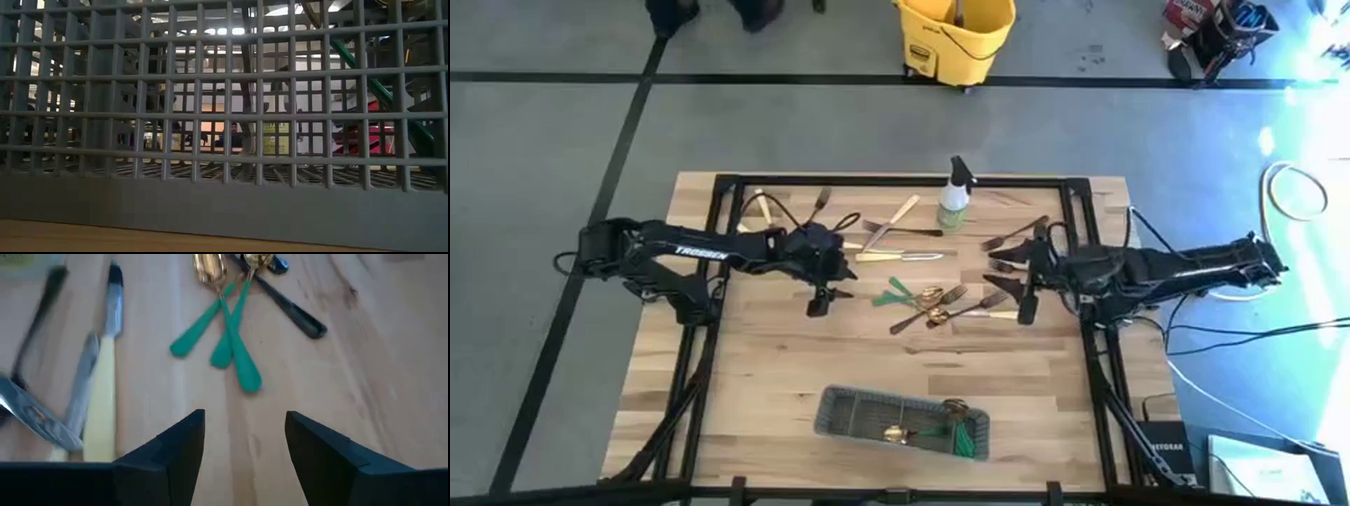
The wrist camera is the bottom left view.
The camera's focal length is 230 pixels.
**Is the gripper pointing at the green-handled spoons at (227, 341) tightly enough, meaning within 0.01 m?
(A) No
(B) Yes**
A

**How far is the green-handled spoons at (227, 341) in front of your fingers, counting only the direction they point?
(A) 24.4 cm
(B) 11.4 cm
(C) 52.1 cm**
B

